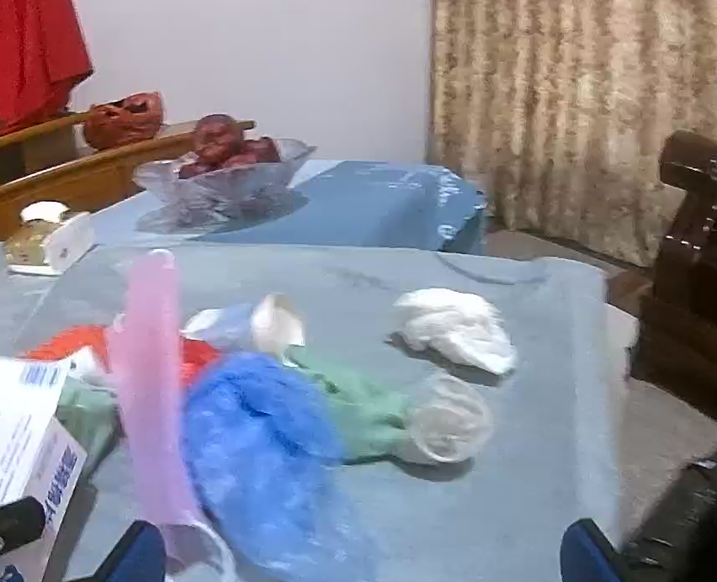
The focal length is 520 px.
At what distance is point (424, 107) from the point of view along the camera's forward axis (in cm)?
249.2

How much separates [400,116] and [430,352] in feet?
7.389

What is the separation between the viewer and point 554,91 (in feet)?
6.456

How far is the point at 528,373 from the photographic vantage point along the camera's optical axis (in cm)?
30.3

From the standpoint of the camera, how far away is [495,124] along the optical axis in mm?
2237

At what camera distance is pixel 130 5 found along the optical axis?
147.9 cm

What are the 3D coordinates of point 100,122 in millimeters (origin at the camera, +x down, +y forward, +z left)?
(-513, 1296, 725)

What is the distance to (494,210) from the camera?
2.364m

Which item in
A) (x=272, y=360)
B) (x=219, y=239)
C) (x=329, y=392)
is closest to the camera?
(x=272, y=360)

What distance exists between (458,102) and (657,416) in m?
1.811

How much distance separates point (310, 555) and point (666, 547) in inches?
5.69

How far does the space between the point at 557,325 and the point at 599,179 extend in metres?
1.882

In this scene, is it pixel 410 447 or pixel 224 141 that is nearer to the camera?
pixel 410 447

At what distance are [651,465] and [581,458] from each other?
34.12 inches

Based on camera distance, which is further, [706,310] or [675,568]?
[706,310]

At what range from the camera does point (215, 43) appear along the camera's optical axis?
1.740 m

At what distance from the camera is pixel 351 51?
2.124 meters

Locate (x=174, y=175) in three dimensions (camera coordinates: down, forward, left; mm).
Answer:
(-177, 711, 265)

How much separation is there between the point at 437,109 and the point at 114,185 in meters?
1.696

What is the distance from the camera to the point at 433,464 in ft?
0.833

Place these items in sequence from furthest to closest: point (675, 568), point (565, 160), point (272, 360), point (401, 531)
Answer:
point (565, 160) → point (272, 360) → point (401, 531) → point (675, 568)

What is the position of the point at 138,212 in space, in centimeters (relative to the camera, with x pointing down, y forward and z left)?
(-14.7, 82.5, 37.3)
